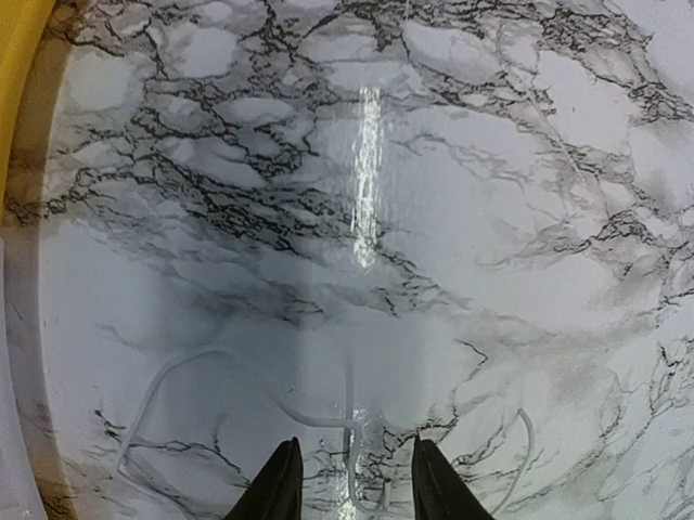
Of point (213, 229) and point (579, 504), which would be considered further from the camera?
point (579, 504)

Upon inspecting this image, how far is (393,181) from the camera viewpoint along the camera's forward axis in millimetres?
120

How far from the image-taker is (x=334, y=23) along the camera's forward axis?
0.112m

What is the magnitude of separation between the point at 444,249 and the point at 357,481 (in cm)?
9.8

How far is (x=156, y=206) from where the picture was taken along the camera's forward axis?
4.41 inches

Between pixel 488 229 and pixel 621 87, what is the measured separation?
0.351 ft

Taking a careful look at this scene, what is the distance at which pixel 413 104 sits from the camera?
11.8cm

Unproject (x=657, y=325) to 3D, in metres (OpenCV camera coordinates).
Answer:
(0.158, 0.030, 0.144)

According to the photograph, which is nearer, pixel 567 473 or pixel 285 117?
pixel 285 117

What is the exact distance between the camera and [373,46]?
11.4 centimetres

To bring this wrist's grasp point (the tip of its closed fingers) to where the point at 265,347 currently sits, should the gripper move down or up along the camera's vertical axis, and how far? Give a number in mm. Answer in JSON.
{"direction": "up", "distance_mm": 26}

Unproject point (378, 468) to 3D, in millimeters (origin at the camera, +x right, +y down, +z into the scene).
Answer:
(10, 81, 132)

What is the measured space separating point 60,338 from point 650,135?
28.1 cm

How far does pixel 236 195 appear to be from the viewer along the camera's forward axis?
0.378 feet

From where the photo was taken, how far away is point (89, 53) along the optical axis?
0.101 metres

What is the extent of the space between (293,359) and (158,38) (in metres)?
0.129

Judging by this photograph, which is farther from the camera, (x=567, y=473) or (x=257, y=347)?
(x=567, y=473)

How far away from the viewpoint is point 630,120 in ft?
0.426

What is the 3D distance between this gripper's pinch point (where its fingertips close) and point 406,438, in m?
0.046

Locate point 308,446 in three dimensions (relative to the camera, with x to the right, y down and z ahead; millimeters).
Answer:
(-17, 69, 128)

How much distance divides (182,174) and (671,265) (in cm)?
22.8

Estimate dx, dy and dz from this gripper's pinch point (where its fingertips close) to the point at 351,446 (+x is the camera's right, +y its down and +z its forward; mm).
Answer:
(-2, 16, 37)

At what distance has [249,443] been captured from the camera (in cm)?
12.5

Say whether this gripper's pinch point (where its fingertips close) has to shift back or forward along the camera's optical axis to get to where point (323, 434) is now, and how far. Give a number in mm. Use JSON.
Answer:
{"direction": "forward", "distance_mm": 35}

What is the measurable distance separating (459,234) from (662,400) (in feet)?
0.559
